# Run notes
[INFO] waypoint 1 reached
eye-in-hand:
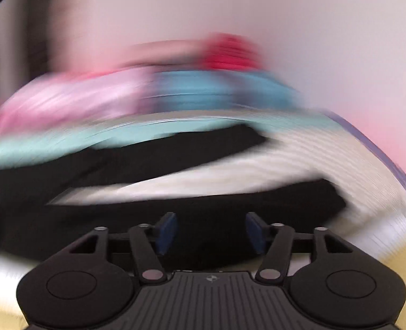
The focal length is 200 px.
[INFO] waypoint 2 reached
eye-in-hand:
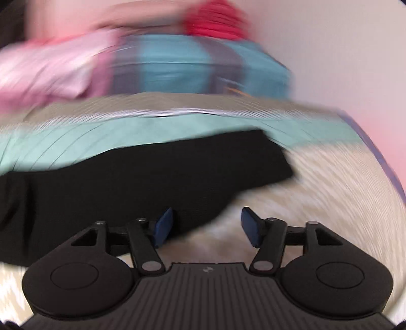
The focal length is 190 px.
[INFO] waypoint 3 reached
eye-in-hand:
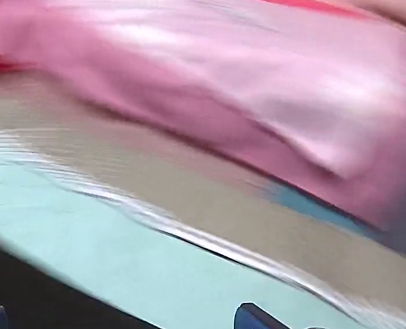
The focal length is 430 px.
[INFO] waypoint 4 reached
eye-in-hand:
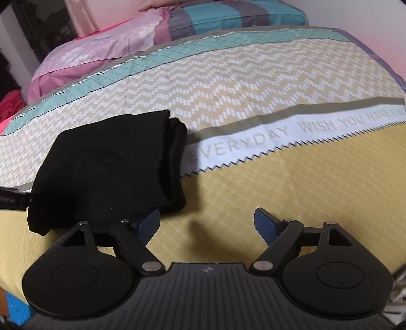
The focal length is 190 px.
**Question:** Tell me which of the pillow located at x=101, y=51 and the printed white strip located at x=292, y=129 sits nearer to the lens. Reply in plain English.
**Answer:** Between the pillow located at x=101, y=51 and the printed white strip located at x=292, y=129, the one that comes first in depth is the printed white strip.

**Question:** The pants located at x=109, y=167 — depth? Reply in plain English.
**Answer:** The pants located at x=109, y=167 lie at roughly 20 cm from the camera.

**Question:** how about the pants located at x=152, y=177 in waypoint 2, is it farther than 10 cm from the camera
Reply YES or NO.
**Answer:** YES.

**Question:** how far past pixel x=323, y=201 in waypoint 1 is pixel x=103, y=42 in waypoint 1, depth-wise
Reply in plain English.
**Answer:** Along the optical axis, pixel x=103, y=42 in waypoint 1 lies beyond pixel x=323, y=201 in waypoint 1 by 92 cm.

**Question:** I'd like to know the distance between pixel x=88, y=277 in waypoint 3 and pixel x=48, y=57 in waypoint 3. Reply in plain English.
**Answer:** The distance separating pixel x=88, y=277 in waypoint 3 and pixel x=48, y=57 in waypoint 3 is roughly 78 cm.

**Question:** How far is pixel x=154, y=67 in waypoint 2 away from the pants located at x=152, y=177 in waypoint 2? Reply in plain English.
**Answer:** The pants located at x=152, y=177 in waypoint 2 lies at a distance from pixel x=154, y=67 in waypoint 2 of about 58 cm.

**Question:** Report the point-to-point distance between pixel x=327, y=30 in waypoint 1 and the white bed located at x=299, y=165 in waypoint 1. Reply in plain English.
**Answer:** Between pixel x=327, y=30 in waypoint 1 and the white bed located at x=299, y=165 in waypoint 1, the distance is 77 cm.

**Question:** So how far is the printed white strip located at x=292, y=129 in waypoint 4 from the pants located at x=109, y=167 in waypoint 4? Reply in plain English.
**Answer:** From the printed white strip located at x=292, y=129 in waypoint 4 to the pants located at x=109, y=167 in waypoint 4 it is 24 cm.

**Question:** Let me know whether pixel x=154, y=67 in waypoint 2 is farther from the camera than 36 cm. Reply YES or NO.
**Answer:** YES.

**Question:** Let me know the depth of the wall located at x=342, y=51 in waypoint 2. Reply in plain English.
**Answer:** From the lens, the wall located at x=342, y=51 in waypoint 2 is about 45 cm away.

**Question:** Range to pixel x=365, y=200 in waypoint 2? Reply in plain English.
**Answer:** Pixel x=365, y=200 in waypoint 2 lies at roughly 20 cm from the camera.

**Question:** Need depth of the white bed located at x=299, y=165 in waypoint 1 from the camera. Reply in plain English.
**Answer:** Judging by eye, the white bed located at x=299, y=165 in waypoint 1 is 32 cm from the camera.

